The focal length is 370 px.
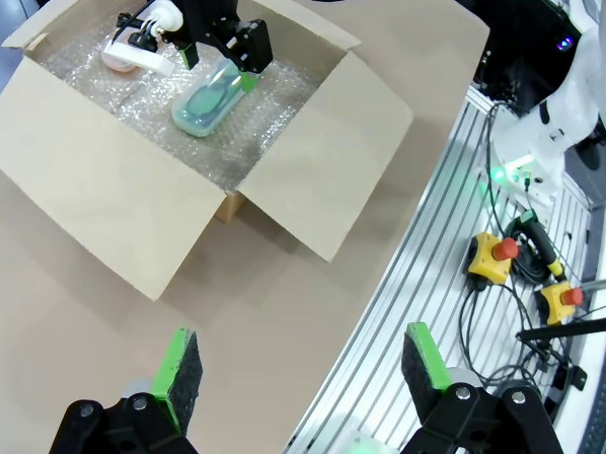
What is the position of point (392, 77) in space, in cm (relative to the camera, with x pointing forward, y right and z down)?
(57.1, 15.1, -25.1)

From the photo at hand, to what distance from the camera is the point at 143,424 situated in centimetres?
8.4

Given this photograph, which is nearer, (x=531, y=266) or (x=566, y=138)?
(x=566, y=138)

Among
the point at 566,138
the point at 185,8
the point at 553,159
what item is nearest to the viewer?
the point at 185,8

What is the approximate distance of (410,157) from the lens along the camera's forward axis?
1.749 feet

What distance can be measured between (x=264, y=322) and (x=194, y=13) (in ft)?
1.152

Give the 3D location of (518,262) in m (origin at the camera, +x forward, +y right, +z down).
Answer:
(0.695, 0.463, 0.075)

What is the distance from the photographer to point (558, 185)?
28.22 inches

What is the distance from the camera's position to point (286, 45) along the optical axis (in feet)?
1.583

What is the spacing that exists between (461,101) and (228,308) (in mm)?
526

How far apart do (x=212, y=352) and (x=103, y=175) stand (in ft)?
0.755

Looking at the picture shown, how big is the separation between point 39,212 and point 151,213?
19.9cm

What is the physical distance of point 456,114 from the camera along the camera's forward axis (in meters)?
0.585

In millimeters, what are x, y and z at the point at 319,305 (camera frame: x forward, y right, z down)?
(443, 21, 96)

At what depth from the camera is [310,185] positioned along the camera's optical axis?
0.375 meters

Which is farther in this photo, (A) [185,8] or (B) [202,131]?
(B) [202,131]

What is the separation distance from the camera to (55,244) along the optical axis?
38.6cm

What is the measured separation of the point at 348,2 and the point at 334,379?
0.677m

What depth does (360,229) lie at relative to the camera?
482 millimetres

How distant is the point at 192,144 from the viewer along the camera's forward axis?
17.97 inches

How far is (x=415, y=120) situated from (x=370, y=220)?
0.199 meters

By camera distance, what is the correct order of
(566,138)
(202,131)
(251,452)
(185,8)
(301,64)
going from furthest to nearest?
(566,138)
(301,64)
(202,131)
(251,452)
(185,8)
